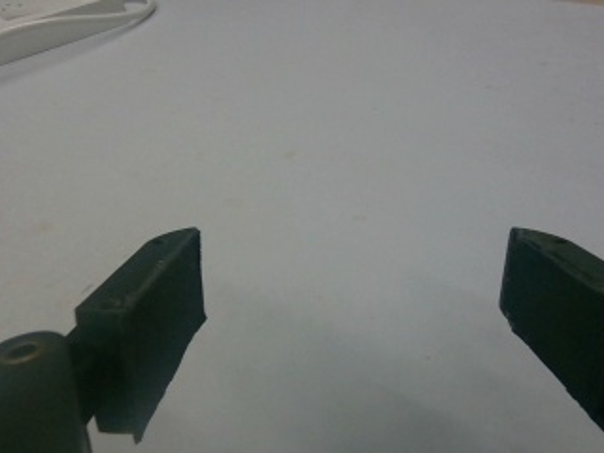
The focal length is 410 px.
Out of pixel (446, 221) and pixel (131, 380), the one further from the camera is pixel (446, 221).
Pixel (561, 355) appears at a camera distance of 3.0in.
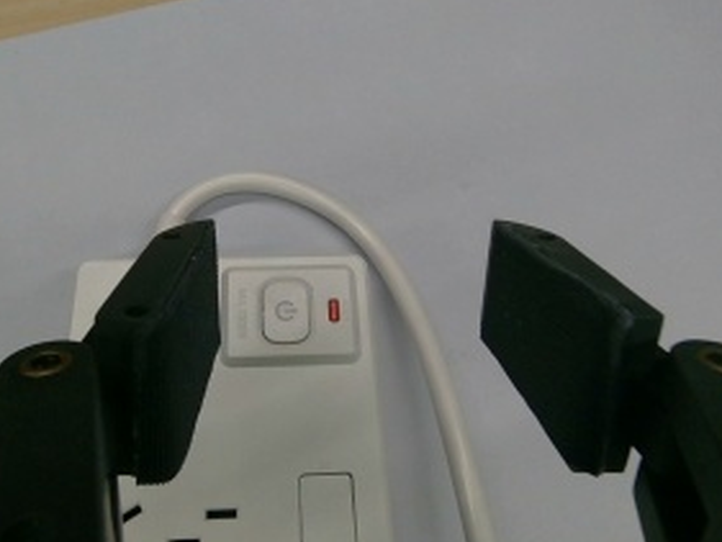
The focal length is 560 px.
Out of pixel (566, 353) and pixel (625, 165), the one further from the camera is pixel (625, 165).
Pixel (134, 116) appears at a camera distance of 8.0in.
